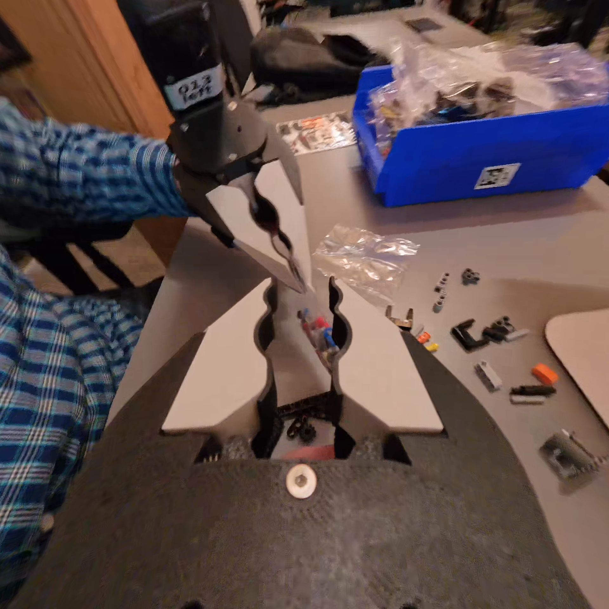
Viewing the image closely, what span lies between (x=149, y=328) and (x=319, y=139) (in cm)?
45.1

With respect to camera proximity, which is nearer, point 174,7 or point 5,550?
point 174,7

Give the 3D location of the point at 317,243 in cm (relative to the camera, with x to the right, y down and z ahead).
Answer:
(1.7, -7.8, 32.8)

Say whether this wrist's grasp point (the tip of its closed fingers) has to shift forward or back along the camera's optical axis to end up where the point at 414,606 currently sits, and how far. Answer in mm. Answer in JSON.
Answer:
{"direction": "back", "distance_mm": 116}

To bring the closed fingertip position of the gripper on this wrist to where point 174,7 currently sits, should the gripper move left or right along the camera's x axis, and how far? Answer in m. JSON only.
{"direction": "left", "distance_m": 0.060}

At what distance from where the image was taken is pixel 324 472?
0.051 meters

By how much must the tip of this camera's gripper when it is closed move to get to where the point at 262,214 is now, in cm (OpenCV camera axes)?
(-3.8, -6.5, 7.4)

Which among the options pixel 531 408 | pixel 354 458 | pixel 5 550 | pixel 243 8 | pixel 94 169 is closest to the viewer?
pixel 354 458

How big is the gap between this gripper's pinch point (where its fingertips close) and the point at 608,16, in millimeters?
1065

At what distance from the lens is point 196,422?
6.3 cm

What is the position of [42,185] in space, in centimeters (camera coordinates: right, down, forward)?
(-29.9, -13.6, 29.2)

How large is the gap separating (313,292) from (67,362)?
22.0 cm

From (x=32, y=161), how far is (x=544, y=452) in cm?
54.2

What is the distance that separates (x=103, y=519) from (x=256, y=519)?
29mm

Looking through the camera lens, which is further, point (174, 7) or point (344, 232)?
point (344, 232)

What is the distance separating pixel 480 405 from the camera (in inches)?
2.69

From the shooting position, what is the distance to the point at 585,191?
339mm

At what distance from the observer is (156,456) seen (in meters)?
0.056

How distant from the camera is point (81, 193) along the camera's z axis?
0.299m

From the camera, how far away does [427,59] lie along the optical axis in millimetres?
302

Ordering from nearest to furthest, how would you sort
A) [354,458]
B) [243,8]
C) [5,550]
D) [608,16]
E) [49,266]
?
[354,458] < [5,550] < [49,266] < [608,16] < [243,8]

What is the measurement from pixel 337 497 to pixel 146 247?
1758mm

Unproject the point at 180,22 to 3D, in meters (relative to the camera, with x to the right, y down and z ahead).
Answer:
(-0.060, -0.136, 0.123)

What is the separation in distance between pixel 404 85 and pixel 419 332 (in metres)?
0.324

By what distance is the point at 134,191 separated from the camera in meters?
0.296

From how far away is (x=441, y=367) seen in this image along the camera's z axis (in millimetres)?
80

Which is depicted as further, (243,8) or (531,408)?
(243,8)
